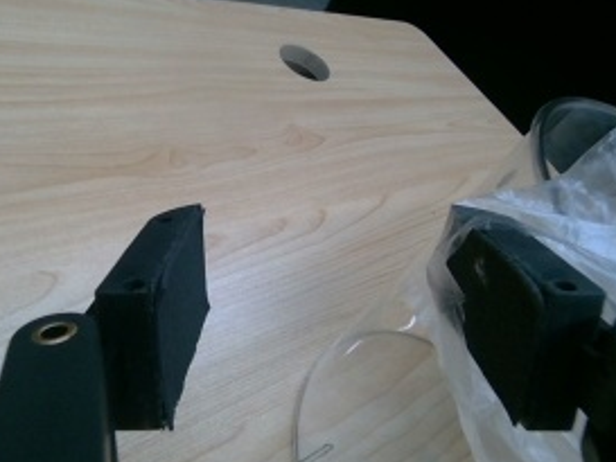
Operator: Verify: the point at (161, 393) has smaller depth from the camera than the point at (122, 212).
Robot: yes
Operator: Can you measure the point at (186, 118) to the point at (37, 48)? Give it in mm.
Robot: 99 mm
Operator: Pick the farther one: the point at (391, 188) or the point at (186, 118).
Robot: the point at (391, 188)
Operator: Give me the depth of the point at (296, 294). Give it in mm.
Robot: 270 mm
Operator: Please tell me the depth of the point at (37, 48) as seen from the camera. Give it in mm.
Robot: 285 mm
Operator: Is the point at (62, 1) less than 740 mm from the camera?
Robot: yes
